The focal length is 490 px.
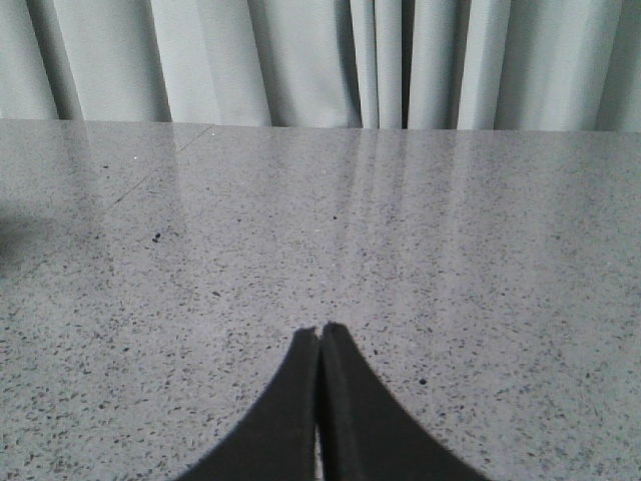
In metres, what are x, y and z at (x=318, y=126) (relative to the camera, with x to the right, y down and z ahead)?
(-0.007, -0.137, 0.652)

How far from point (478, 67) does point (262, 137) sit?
0.263m

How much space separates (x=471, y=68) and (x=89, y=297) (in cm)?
48.1

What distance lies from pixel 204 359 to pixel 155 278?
0.277 ft

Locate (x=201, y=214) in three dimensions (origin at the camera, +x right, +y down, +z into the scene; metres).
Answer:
(-0.094, -0.012, 0.378)

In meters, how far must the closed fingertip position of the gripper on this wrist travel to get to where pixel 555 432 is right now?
0.127

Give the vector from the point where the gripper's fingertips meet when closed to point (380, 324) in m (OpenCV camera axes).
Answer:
(0.028, 0.017, 0.138)

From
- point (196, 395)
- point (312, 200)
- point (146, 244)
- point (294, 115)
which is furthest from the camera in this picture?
point (294, 115)

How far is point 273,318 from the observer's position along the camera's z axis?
260 mm

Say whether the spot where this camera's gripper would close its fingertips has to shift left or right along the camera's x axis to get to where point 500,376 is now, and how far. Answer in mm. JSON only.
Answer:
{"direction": "right", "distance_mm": 78}

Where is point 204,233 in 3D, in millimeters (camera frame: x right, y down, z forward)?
(-85, 3, 347)

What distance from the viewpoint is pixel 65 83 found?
65.3 cm

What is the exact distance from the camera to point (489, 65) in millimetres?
575

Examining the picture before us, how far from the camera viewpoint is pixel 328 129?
0.593 metres

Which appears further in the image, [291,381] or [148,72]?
[148,72]

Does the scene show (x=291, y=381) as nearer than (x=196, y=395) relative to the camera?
Yes

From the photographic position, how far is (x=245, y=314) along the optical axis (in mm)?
263

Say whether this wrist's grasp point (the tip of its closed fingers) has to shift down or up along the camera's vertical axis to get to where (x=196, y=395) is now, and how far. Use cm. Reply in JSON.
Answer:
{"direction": "down", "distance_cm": 4.0}

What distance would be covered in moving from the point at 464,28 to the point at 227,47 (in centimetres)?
27.5

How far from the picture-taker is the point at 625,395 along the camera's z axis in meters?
0.210

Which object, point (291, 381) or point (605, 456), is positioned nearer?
point (291, 381)

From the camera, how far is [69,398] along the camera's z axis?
21.3 centimetres

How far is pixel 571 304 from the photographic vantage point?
0.881ft

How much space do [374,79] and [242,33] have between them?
16.5 cm

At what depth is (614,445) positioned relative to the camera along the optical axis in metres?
0.187

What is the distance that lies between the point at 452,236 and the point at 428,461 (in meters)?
0.286

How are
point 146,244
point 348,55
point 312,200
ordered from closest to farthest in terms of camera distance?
1. point 146,244
2. point 312,200
3. point 348,55
